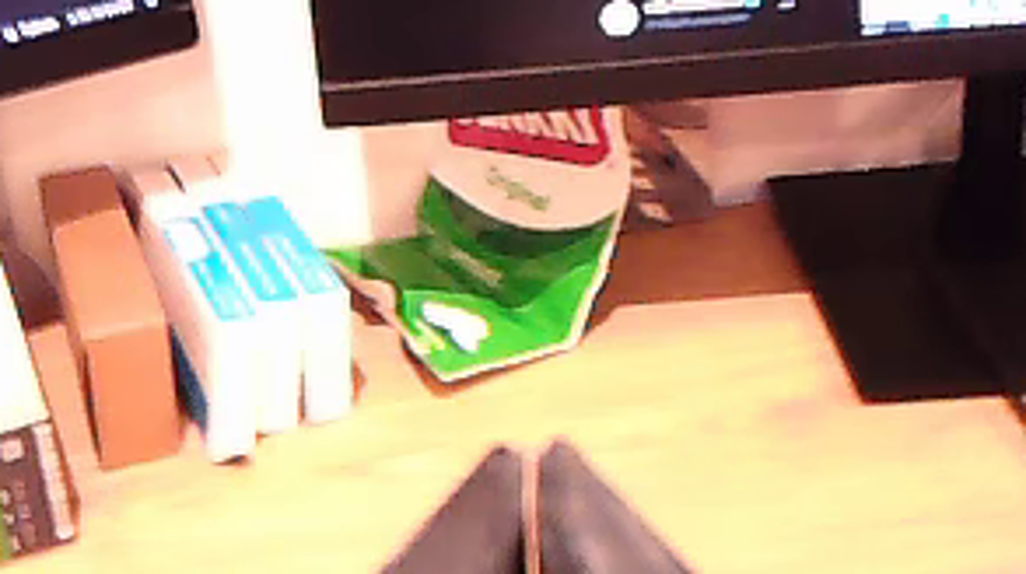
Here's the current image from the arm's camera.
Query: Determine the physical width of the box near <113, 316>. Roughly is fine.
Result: ~31 millimetres
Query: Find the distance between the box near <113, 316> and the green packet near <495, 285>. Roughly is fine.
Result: ~162 millimetres
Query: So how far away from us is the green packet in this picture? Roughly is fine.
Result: ~649 millimetres
